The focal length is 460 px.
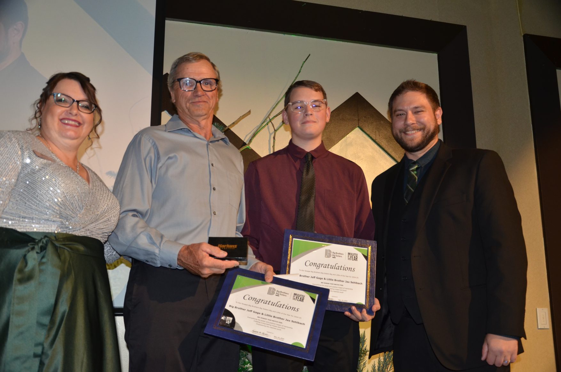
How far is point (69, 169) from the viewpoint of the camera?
6.36 ft

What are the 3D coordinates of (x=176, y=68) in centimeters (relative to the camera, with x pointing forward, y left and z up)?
(241, 54, 61)

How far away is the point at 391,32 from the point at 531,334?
2470mm

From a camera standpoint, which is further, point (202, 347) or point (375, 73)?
point (375, 73)

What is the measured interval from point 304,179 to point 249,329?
0.88 metres

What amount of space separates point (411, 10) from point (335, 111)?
1.12 meters

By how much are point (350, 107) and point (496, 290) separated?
1.84m

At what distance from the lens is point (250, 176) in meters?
2.56

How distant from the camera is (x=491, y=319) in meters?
2.04

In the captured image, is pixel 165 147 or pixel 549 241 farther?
pixel 549 241

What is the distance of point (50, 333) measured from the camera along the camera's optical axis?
1700 mm

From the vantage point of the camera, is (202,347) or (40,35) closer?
(202,347)

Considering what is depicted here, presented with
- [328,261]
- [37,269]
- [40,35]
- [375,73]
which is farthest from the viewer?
[375,73]

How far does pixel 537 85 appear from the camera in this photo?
145 inches

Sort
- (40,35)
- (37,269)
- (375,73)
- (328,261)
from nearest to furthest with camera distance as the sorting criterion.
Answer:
1. (37,269)
2. (328,261)
3. (40,35)
4. (375,73)

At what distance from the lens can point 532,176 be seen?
3.58 meters

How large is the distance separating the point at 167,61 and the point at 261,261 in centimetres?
172

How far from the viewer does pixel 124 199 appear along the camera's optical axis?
81.9 inches

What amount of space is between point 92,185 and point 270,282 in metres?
0.91

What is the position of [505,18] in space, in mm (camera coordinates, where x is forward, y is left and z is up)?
(3844, -1880, 1403)

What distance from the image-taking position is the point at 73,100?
2029 millimetres

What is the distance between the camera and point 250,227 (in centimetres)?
245

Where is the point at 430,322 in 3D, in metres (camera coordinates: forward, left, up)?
(2.10, -0.68, -0.62)
